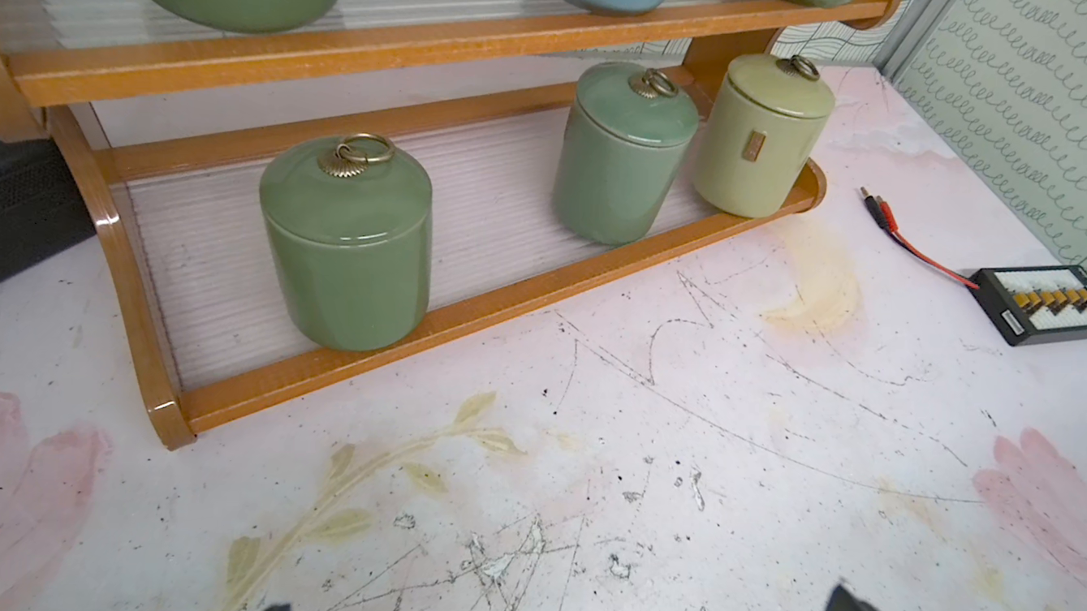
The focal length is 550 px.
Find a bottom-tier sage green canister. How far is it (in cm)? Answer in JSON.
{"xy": [774, 102], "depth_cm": 36.9}
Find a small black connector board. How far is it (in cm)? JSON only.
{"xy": [1045, 305], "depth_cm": 48.0}
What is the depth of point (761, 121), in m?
0.375
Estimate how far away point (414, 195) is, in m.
0.253
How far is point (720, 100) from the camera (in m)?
0.394
